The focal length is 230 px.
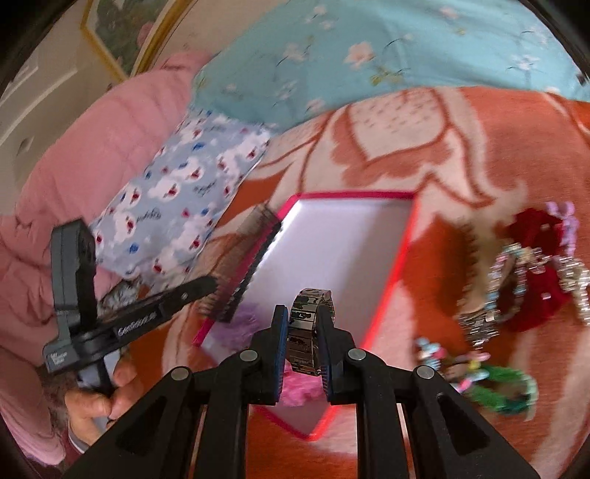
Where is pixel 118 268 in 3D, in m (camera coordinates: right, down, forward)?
(-0.420, 0.035, 0.408)

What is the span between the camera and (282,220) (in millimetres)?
368

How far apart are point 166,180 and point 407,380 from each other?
21.29 inches

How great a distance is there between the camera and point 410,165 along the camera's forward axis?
30.6 centimetres

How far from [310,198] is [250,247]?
136mm

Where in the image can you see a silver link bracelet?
[308,323]

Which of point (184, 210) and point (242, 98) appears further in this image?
point (242, 98)

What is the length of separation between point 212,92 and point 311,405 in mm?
778

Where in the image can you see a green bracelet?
(505,390)

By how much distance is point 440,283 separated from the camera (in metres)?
0.199

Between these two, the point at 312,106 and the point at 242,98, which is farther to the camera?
the point at 242,98

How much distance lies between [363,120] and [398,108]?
0.264 feet

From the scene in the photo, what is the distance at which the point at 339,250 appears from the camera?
0.289 meters

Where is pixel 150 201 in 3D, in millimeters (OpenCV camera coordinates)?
(-324, -112, 411)

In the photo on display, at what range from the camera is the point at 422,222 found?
0.818 ft

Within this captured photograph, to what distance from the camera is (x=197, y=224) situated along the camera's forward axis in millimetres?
470

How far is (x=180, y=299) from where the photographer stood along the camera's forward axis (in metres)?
0.176

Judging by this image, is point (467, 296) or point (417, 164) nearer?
point (467, 296)

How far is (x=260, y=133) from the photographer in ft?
1.880
